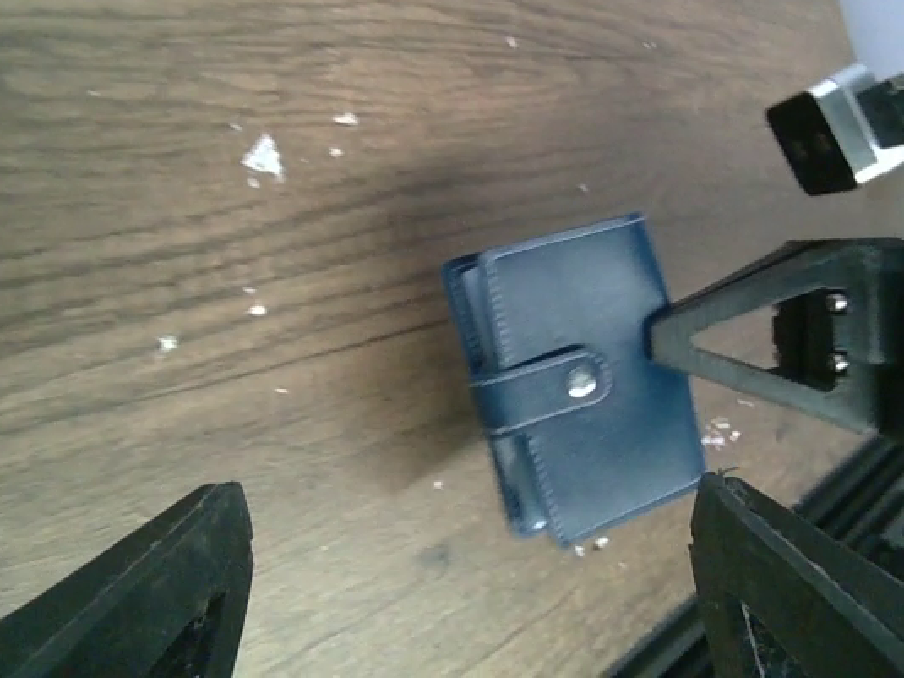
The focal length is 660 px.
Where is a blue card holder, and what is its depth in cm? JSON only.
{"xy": [590, 425], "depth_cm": 22.8}
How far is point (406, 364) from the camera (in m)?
0.273
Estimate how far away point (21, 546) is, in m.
0.186
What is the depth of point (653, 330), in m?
0.240
